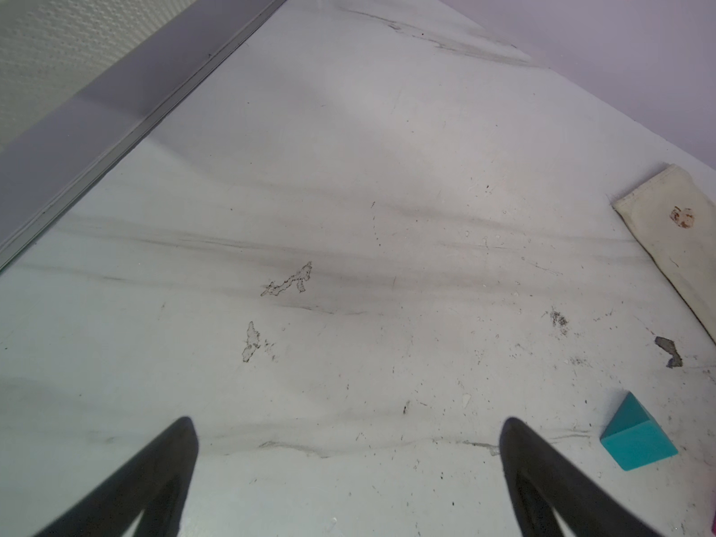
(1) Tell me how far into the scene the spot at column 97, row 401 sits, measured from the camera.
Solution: 202 millimetres
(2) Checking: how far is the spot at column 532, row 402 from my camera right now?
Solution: 262 millimetres
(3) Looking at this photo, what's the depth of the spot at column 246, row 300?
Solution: 241 millimetres
